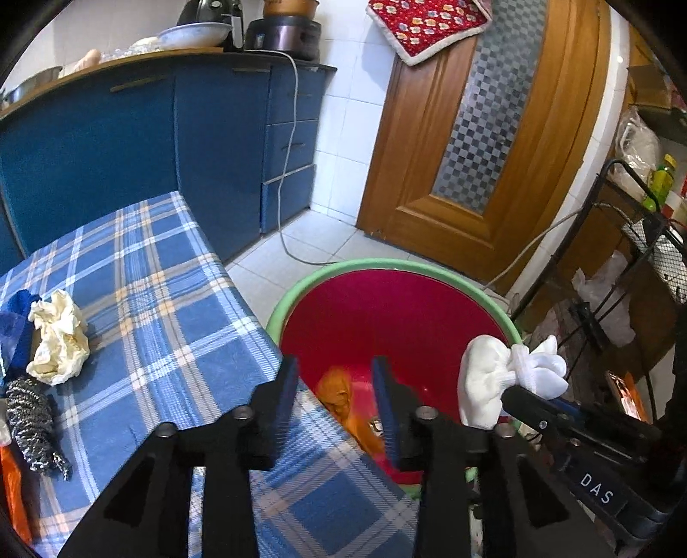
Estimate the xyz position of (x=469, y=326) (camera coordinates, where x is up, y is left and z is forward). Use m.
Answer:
(-0.040, -0.157, 0.287)

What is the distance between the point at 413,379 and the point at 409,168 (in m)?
0.916

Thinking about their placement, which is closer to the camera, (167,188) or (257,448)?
(257,448)

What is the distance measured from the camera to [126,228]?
0.768 ft

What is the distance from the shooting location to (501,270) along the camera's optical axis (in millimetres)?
1101

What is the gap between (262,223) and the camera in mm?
1091

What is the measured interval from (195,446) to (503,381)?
6.44 inches

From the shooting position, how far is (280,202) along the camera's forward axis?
1.125 m

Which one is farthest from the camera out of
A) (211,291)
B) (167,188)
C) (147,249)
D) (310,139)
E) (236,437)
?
(310,139)

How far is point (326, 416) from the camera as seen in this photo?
0.142 m

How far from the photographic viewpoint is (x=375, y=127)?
39.62 inches

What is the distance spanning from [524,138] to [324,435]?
117.1 cm

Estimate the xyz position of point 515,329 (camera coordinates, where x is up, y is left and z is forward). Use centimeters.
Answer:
(-3.7, -18.5, 22.9)

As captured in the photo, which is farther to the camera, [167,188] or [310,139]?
[310,139]

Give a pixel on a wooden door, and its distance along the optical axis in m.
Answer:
(472, 129), 0.796 m

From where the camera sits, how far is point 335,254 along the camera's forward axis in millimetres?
1183

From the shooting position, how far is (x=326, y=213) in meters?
1.398

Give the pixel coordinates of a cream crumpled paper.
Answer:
[58, 339]

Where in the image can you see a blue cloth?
(17, 326)

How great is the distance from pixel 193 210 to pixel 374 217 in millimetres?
810

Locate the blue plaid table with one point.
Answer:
(172, 301)

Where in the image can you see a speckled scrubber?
[32, 416]
